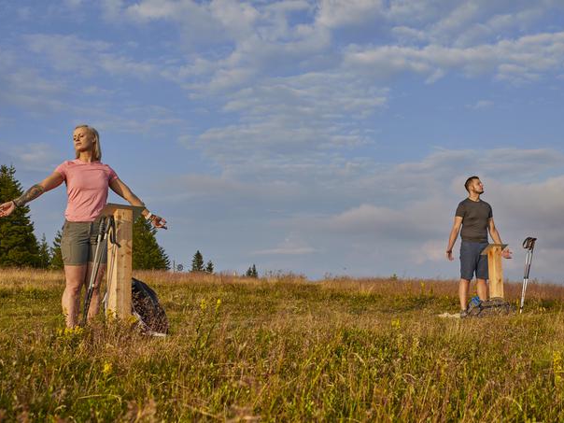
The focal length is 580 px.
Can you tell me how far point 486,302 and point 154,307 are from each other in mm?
6995

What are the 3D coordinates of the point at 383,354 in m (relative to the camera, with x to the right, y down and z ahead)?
(0.93, 1.32, 5.36)

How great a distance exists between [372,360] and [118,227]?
3319mm

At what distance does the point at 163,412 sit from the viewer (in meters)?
3.61

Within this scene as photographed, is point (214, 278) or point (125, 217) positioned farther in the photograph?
point (214, 278)

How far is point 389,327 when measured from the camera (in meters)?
7.75

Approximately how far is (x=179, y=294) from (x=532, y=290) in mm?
10816

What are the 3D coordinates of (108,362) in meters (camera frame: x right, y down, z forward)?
(-1.35, 1.18, 4.55)

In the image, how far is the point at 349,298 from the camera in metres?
16.5

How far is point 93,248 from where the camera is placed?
6575 mm

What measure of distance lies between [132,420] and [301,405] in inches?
41.1

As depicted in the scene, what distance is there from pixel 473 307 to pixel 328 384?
7.84 meters

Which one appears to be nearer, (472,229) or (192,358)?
(192,358)

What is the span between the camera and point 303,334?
6.21 metres

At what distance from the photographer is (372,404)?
378 centimetres

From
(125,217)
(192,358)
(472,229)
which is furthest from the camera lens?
(472,229)

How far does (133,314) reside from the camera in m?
6.90

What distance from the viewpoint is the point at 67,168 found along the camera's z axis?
664 centimetres

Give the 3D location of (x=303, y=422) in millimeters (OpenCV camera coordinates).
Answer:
(133, 1275, 3518)

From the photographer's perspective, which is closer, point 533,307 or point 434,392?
point 434,392

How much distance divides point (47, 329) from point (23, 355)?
1099 millimetres

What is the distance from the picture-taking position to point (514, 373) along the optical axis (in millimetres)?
4908

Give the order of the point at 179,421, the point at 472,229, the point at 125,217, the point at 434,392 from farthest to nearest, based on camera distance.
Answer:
the point at 472,229, the point at 125,217, the point at 434,392, the point at 179,421
